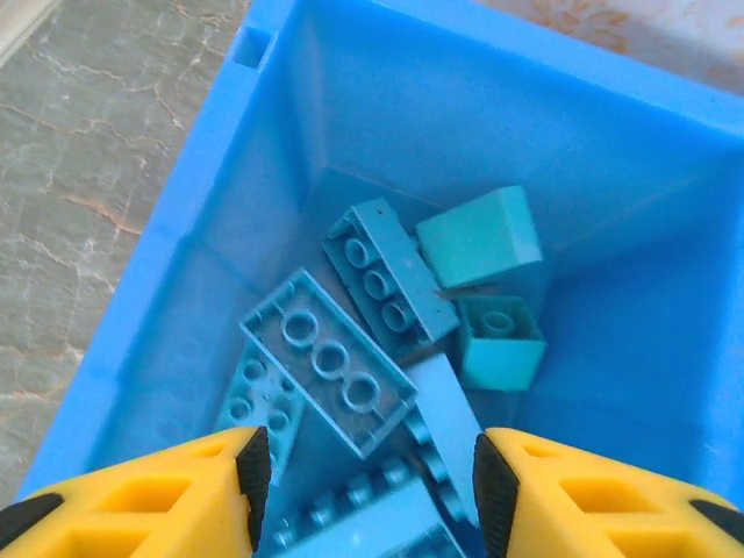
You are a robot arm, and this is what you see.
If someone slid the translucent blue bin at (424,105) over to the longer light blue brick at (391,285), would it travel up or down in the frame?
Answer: down
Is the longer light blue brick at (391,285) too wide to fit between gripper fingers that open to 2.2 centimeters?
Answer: yes
